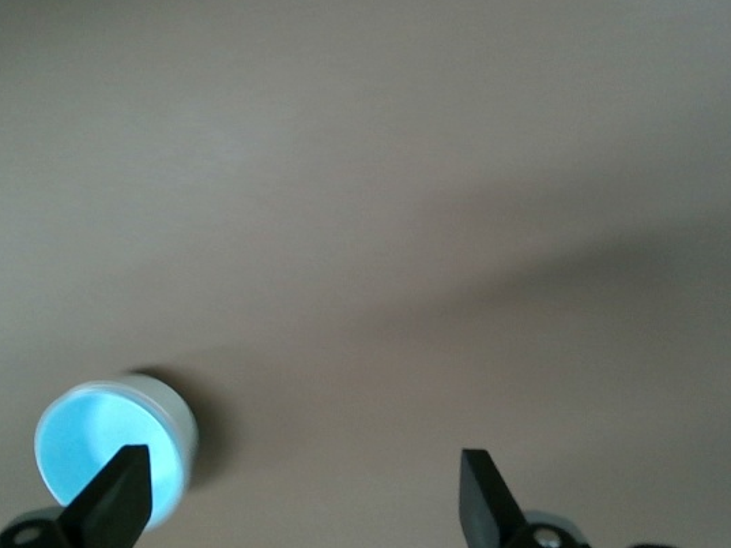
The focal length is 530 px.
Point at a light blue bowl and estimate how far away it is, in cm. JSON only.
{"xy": [106, 415], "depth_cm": 44.4}
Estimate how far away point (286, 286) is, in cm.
41.9
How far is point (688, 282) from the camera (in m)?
0.379
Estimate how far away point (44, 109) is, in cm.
41.4
